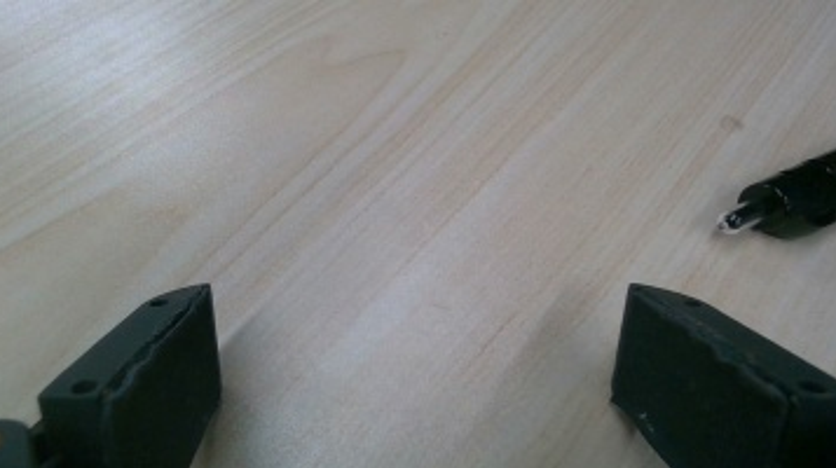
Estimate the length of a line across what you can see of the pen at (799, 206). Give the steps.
Real span ≈ 1.4 cm
Edge pixels: (786, 172), (810, 231)
Span in the image = sqrt((810 - 786)^2 + (231 - 172)^2) = 64 px
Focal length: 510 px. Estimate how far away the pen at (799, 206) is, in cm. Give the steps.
Depth = focal length * real span / span in the image = 510 * 1.4 / 64 = 11.2 cm
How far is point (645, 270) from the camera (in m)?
0.116
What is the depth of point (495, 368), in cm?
10.5
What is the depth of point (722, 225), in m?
0.117
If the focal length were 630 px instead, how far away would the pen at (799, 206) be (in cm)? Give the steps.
Depth = focal length * real span / span in the image = 630 * 1.4 / 64 = 13.8 cm
